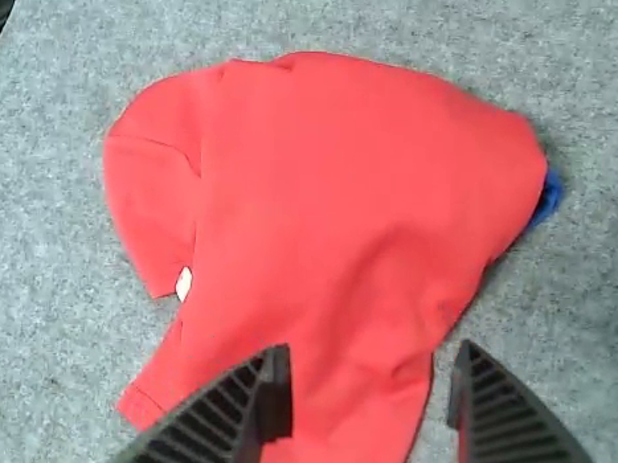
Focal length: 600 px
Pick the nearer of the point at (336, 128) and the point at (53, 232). the point at (336, 128)
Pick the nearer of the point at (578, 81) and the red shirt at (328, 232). the red shirt at (328, 232)
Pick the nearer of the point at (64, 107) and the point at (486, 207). the point at (486, 207)
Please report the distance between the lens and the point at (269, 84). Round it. approx. 28 centimeters
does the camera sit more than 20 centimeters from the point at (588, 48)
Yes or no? yes
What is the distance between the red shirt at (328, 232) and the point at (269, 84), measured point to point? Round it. approx. 8 centimeters
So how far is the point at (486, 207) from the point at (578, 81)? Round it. approx. 10 centimeters
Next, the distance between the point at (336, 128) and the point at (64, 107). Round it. approx. 20 centimeters
